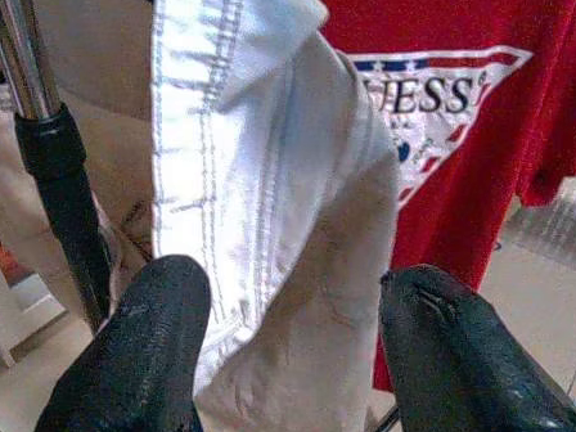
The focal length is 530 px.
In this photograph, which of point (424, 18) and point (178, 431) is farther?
point (424, 18)

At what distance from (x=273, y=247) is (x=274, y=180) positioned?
3.2cm

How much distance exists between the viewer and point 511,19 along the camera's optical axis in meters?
0.473

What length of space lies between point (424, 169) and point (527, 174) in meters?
0.113

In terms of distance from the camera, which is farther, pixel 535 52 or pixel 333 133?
pixel 535 52

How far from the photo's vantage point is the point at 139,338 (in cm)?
6.8

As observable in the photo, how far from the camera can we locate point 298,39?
0.212 meters

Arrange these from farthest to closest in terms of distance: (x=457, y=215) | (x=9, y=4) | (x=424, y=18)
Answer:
1. (x=457, y=215)
2. (x=424, y=18)
3. (x=9, y=4)

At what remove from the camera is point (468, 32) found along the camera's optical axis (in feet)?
1.550

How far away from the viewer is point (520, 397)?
0.062m

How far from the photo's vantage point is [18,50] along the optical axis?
0.211 meters

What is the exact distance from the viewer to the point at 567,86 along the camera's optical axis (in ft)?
1.735

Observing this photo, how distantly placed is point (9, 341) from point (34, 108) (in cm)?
79.6

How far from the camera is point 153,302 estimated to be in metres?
0.078

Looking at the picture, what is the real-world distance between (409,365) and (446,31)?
0.438 m

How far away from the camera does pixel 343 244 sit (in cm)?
29.3

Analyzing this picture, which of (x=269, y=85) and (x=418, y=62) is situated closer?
(x=269, y=85)

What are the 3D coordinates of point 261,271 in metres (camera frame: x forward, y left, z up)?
(0.244, 0.013, -0.026)

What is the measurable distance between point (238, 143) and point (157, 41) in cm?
5.4

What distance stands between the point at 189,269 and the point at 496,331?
50mm

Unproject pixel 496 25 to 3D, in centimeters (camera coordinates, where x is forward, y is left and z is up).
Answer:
(47.4, -18.0, 16.5)

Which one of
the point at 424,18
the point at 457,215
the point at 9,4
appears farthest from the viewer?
the point at 457,215

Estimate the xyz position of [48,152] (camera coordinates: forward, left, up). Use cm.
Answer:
(23.5, 11.1, 2.9)
